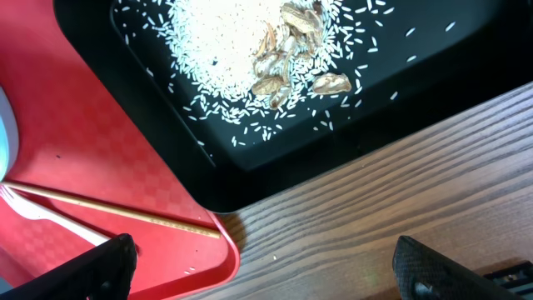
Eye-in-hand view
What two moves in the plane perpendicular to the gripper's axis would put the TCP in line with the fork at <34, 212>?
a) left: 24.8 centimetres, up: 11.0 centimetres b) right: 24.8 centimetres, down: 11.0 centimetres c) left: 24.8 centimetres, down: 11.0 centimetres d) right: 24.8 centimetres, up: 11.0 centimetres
c)
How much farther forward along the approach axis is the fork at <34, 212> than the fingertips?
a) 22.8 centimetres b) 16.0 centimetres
b)
